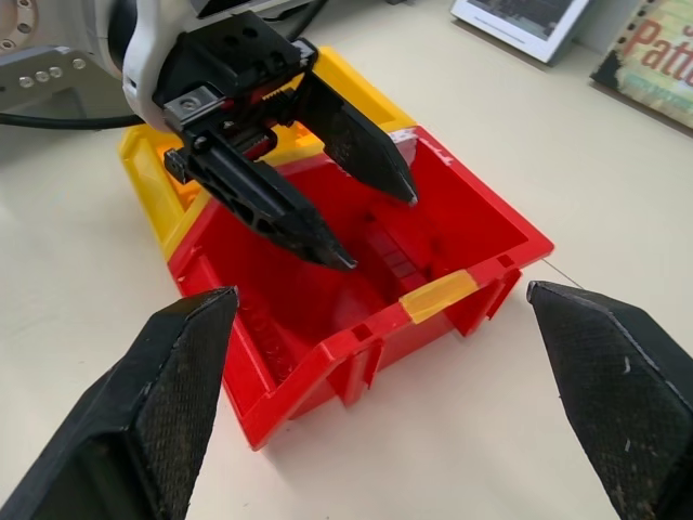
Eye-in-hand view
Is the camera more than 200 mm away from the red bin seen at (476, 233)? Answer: Yes.
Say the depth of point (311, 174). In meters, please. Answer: Approximately 0.231 m.
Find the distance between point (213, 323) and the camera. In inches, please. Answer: Approximately 3.4 in.
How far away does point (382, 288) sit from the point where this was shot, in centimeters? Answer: Approximately 29.2 cm.
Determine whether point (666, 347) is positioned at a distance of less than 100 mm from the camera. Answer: Yes.
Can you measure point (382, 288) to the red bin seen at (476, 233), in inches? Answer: Approximately 2.9 in.
